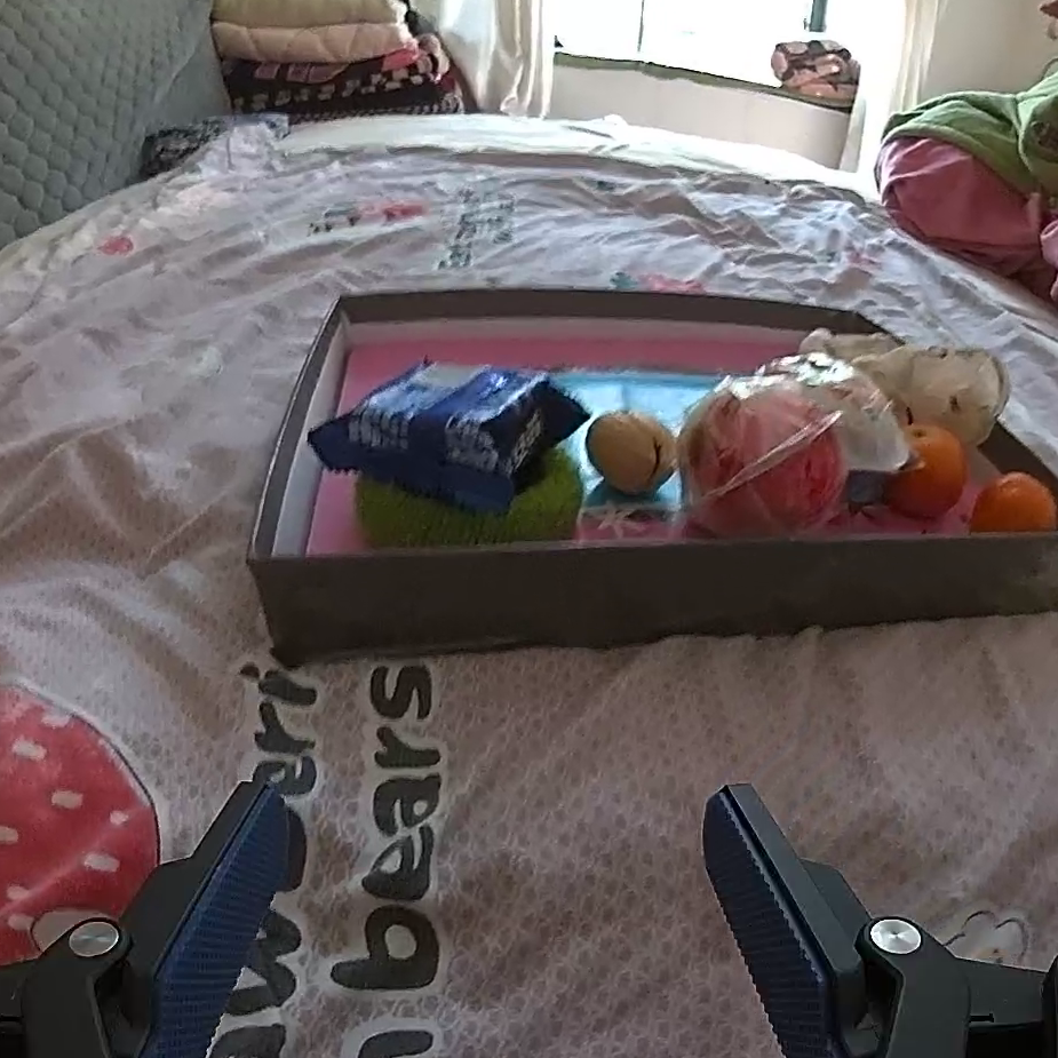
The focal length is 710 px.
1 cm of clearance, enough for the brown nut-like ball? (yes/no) no
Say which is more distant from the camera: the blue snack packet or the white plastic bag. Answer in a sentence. I'd go with the white plastic bag.
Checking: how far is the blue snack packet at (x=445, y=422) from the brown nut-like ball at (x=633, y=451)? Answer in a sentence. They're about 7.2 cm apart.
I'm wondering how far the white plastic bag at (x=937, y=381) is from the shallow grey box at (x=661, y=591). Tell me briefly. Straight line: 17.3 cm.
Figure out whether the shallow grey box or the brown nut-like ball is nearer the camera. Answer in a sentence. The shallow grey box is closest.
